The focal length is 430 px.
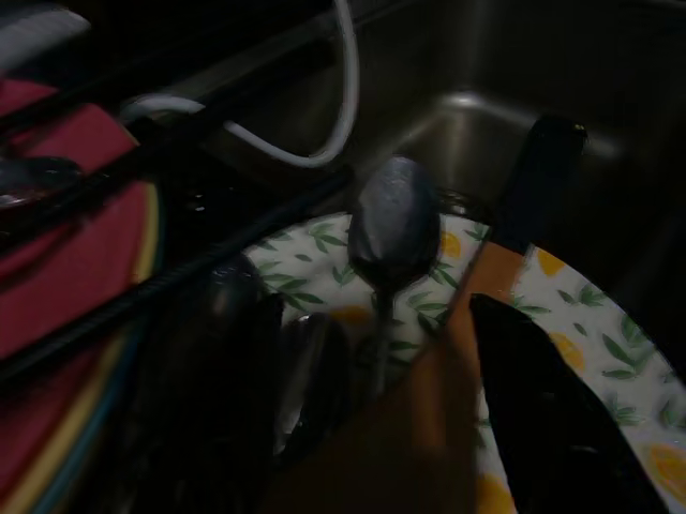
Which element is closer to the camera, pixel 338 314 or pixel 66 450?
pixel 66 450

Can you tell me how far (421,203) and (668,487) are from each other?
0.439 ft

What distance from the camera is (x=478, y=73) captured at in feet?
2.094

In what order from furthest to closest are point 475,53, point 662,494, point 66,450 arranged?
1. point 475,53
2. point 662,494
3. point 66,450

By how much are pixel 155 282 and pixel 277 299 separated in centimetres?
2.8

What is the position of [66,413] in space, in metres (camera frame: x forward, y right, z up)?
(0.086, -0.056, -0.031)

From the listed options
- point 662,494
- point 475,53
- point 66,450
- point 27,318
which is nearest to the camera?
point 66,450

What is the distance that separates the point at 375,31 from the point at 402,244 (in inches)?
15.88

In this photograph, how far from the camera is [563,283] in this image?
18.7cm

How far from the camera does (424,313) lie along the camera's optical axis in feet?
0.602

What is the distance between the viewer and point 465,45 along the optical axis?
0.613 m

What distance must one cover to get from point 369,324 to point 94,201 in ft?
0.364

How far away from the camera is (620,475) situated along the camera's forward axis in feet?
0.201

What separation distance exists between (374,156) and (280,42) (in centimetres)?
20.5

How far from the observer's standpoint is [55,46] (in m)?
0.206

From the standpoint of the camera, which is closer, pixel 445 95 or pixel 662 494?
pixel 662 494

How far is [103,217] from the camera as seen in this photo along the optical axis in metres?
0.120

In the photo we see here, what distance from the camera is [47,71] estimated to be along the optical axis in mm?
211

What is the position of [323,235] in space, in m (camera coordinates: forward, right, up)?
(0.212, -0.009, 0.013)

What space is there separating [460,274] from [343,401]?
81mm

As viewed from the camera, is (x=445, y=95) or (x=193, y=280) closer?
(x=193, y=280)

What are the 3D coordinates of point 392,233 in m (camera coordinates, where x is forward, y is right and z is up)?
(0.192, 0.023, 0.012)

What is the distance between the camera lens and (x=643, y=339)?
0.548 ft
